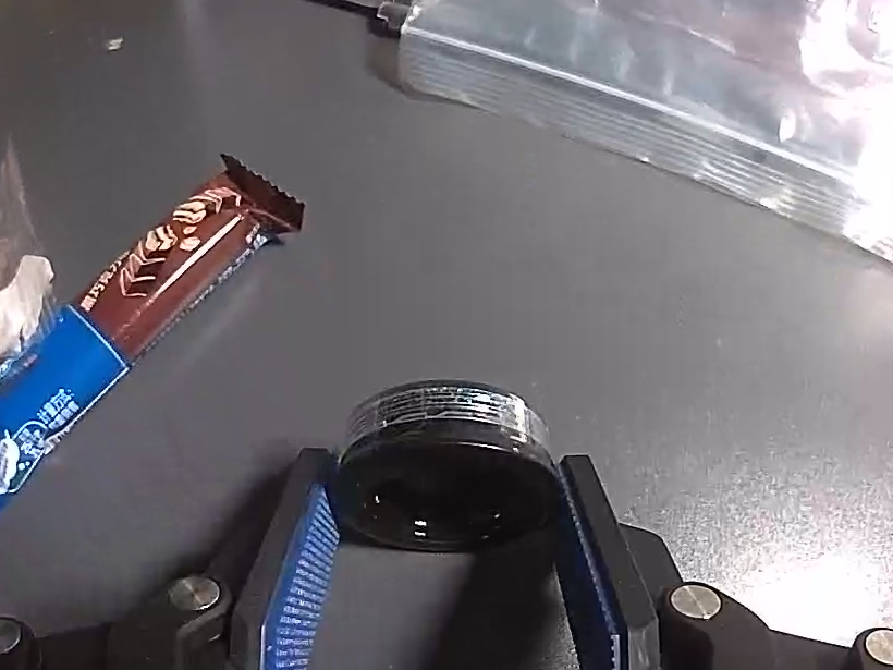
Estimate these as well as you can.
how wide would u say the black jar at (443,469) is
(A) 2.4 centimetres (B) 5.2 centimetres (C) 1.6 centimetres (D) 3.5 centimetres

D

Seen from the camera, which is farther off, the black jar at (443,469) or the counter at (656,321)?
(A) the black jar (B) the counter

B

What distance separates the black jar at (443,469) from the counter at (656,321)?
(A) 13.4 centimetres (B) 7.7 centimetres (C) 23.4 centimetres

B

